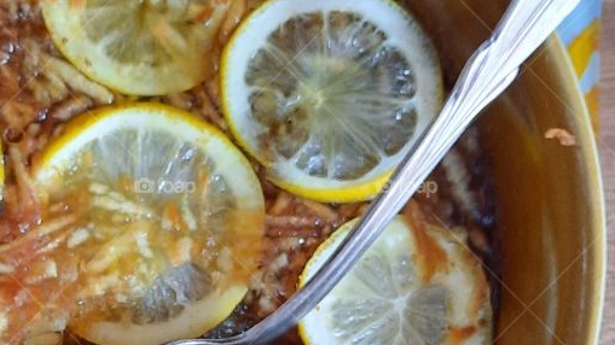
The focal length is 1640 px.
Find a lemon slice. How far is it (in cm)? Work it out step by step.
Pixel: (154, 222)
Edges: (126, 107), (184, 337)
Size in the image = sqrt((184 - 126)^2 + (337 - 107)^2) = 237 px
Physical size: about 5.0 cm
Distance from the camera = focal length * physical size / size in the image = 1640 * 5.0 / 237 = 34.6 cm
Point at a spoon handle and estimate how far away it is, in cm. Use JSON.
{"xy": [499, 58], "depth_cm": 30.6}
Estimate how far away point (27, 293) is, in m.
0.35
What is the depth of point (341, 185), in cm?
33.8
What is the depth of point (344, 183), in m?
0.34
